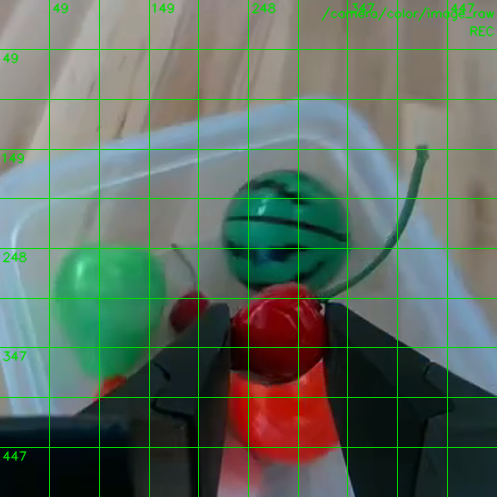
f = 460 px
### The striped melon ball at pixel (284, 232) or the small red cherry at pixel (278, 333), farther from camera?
The striped melon ball.

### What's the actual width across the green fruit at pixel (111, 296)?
1.8 inches.

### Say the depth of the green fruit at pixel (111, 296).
7.2 inches.

